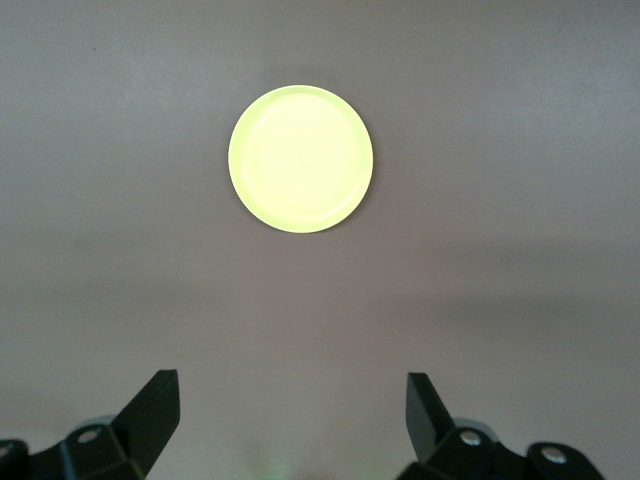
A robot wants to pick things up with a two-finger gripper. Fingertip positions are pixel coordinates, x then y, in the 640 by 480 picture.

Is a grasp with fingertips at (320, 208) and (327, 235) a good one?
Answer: Yes

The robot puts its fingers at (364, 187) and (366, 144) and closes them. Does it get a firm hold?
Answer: No

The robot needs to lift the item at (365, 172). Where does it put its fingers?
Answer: [[294, 242], [298, 205]]

